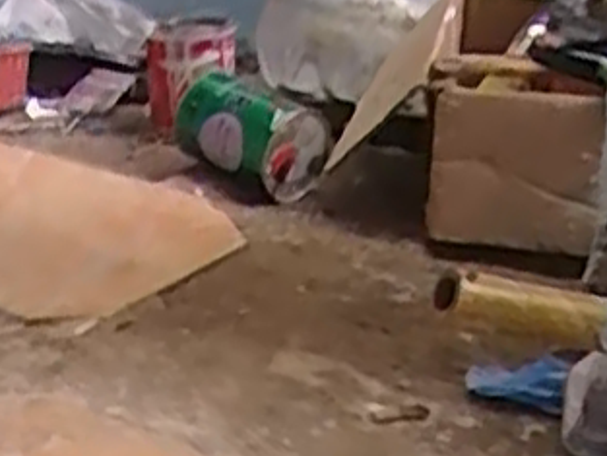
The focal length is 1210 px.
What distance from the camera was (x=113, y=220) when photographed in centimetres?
113.1

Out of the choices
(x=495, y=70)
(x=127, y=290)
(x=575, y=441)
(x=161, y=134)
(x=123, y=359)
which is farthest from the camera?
(x=161, y=134)

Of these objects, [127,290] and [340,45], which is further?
[340,45]

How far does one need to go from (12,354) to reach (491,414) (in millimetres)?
347

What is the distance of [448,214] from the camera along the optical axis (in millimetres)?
1195

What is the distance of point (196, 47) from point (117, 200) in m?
0.275

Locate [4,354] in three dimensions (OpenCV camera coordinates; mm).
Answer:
(-219, 92, 872)

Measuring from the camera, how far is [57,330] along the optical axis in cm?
92.0

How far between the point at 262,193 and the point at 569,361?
0.454 m

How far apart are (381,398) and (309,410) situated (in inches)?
2.74

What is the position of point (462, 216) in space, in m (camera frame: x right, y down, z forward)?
(0.153, -0.011, 1.185)

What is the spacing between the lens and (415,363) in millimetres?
932

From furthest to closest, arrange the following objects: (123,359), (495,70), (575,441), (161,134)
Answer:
1. (161,134)
2. (495,70)
3. (123,359)
4. (575,441)

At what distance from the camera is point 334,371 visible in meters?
0.901

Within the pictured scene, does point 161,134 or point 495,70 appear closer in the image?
point 495,70

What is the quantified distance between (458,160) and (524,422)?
36.5 cm

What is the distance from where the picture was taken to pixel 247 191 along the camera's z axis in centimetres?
122.5

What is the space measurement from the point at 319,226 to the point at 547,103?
0.247 metres

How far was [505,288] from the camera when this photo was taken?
0.747 meters

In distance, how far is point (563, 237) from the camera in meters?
1.127

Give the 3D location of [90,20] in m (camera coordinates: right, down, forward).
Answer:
(-0.308, -0.300, 1.729)

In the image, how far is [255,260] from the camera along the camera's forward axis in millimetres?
1078

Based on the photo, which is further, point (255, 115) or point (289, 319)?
point (255, 115)
